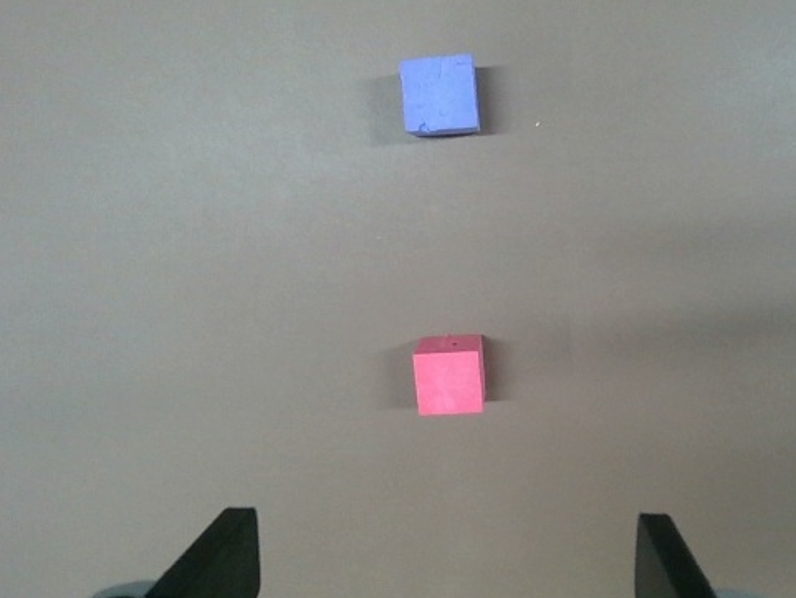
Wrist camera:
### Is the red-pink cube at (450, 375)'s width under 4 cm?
no

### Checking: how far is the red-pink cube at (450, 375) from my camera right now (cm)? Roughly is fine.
58

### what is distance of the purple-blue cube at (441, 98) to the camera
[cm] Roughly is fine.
54

